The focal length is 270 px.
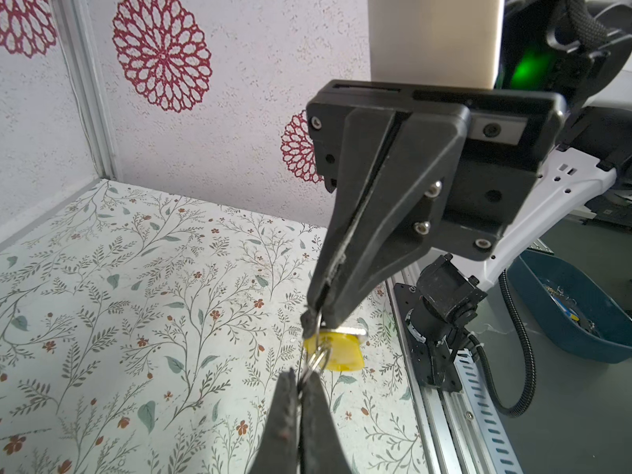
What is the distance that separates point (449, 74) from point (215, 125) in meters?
0.617

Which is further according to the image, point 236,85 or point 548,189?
point 236,85

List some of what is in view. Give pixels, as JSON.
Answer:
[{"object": "yellow key", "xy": [341, 350]}]

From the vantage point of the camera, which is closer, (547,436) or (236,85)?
(547,436)

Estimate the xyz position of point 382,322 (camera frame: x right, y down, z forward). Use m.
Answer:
(0.121, 0.150, 0.505)

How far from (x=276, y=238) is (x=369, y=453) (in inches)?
15.80

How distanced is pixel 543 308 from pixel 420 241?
628 millimetres

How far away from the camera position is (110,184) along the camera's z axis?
61.6cm

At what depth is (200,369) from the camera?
1.193ft

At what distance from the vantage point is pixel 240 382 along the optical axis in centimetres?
36.6

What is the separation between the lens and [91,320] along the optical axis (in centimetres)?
37.2

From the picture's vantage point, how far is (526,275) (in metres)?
0.633

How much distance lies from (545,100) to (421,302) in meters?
0.416

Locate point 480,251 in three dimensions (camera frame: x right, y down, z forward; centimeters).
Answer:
(8.0, 0.7, 13.6)

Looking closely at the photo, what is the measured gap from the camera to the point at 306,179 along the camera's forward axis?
0.687 metres

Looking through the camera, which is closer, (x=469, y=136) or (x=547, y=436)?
(x=469, y=136)

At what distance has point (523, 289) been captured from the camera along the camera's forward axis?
633mm

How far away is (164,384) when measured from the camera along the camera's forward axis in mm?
338
